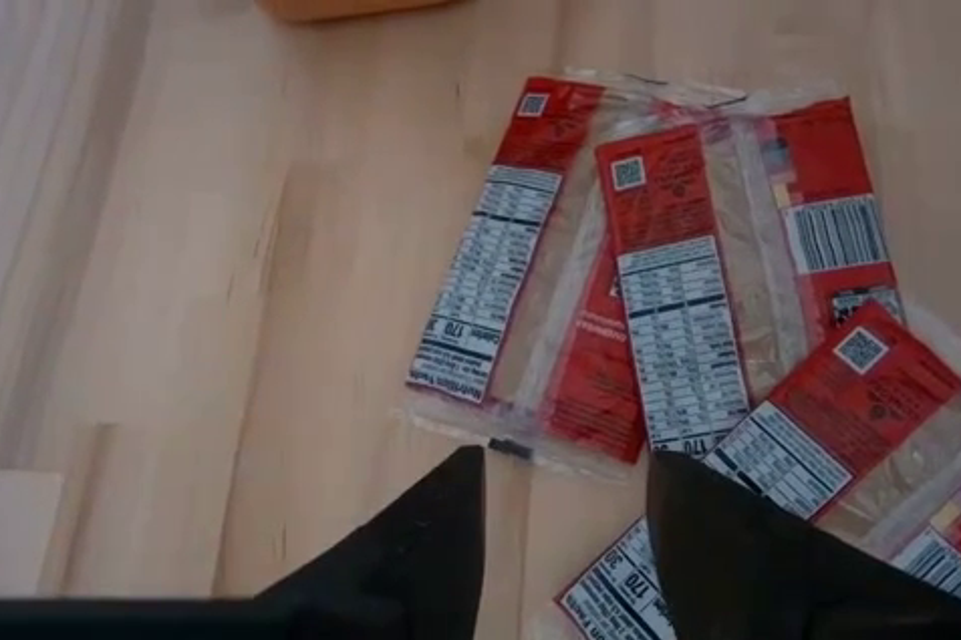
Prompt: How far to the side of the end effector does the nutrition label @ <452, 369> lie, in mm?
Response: 37 mm left

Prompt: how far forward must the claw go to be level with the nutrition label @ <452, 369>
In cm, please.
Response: 15.9 cm

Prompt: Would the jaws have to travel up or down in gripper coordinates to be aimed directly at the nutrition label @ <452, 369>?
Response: down

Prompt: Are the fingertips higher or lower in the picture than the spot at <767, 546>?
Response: higher

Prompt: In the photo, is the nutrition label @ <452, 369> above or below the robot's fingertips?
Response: above

